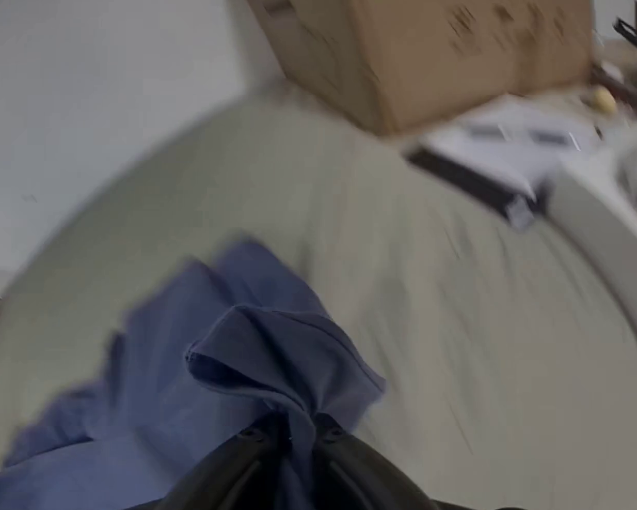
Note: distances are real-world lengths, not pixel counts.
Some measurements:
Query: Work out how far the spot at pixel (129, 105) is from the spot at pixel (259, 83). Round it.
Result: approximately 38 centimeters
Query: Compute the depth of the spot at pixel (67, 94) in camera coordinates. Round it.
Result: approximately 55 centimeters
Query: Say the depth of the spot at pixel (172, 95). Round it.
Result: approximately 71 centimeters
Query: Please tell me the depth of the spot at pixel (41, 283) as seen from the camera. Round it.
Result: approximately 52 centimeters
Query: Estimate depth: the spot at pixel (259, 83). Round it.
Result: approximately 76 centimeters
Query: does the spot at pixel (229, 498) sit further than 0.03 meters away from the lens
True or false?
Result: true
